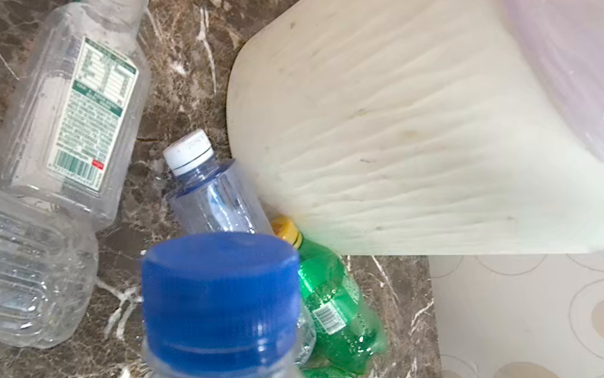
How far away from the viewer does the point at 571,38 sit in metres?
0.196

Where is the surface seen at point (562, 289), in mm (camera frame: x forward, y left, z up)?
(636, -359, -135)

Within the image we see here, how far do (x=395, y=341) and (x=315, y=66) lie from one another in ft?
1.227

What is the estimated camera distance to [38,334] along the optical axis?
6.16 inches

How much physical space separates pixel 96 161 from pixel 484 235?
0.236 m

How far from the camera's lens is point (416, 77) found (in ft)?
0.802

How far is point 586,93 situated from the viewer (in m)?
0.200

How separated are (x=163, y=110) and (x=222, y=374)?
0.260 meters

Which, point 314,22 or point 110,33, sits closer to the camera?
point 110,33

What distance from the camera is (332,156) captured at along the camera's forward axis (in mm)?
288

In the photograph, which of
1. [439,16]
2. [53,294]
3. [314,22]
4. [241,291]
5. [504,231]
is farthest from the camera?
[314,22]

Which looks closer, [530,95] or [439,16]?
[530,95]

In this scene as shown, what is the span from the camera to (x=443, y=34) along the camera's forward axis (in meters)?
0.233

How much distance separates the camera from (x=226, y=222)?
267mm

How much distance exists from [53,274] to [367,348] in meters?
0.286

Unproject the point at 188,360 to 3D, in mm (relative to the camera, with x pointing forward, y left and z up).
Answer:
(67, 20, -28)

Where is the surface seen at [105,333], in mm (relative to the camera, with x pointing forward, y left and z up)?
(230, 122, -83)

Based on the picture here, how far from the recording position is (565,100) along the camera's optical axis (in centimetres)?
20.6

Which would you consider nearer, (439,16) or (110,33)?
(110,33)

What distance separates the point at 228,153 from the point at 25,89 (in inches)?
7.24

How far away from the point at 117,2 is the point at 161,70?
77mm

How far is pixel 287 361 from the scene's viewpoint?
77mm

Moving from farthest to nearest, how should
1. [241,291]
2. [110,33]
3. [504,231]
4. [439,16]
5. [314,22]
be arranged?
[314,22] → [504,231] → [439,16] → [110,33] → [241,291]
